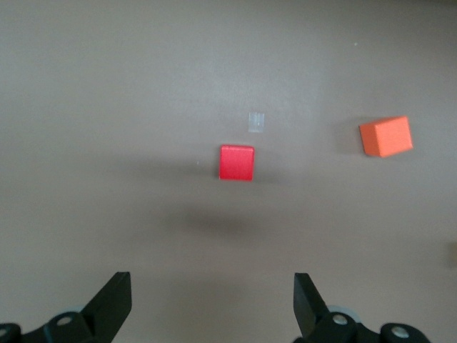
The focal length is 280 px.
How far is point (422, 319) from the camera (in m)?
0.50
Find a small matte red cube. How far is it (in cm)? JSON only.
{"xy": [237, 157], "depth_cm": 39.6}
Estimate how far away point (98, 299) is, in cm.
11.9
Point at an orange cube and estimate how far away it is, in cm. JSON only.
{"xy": [386, 137], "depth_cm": 40.0}
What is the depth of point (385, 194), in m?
0.46
